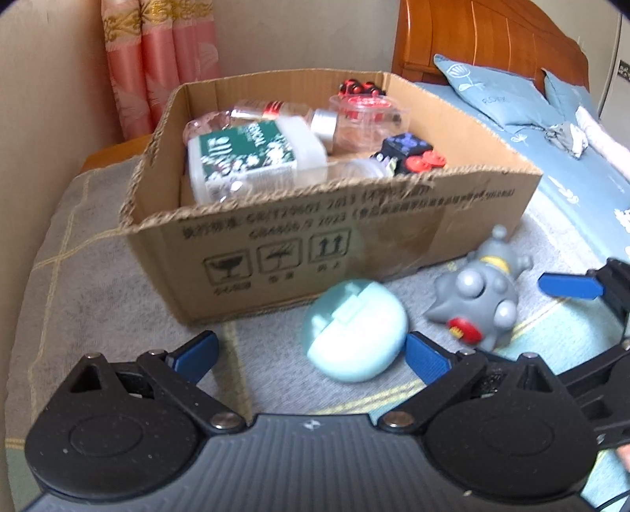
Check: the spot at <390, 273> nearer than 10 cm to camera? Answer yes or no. no
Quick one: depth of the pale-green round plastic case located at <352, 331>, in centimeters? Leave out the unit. 13.9
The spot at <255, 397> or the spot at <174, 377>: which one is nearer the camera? spot at <174, 377>
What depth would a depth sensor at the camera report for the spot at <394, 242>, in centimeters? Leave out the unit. 15.3
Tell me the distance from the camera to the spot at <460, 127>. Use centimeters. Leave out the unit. 22.1
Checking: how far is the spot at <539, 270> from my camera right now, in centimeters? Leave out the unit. 19.8
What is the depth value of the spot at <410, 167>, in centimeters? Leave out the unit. 19.6
